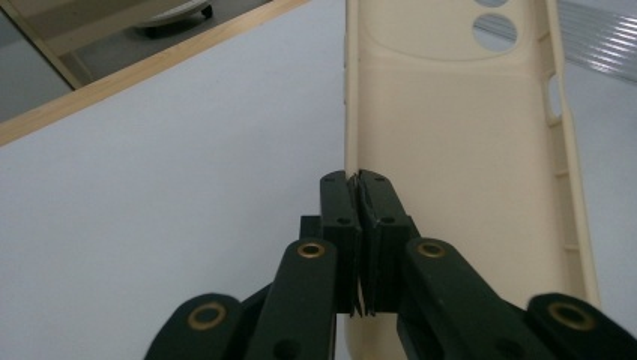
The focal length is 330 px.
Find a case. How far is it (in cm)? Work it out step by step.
Pixel: (458, 129)
Endpoints: (347, 157), (575, 147)
Size in the image = √((575 - 347)² + (157 - 147)²) = 228 px
Real size ≈ 7.6 cm
Distance = focal length · real size / size in the image = 330 · 7.6 / 228 = 11.0 cm
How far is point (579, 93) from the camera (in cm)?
25.1
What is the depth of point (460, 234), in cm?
10.5
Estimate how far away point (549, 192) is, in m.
0.11
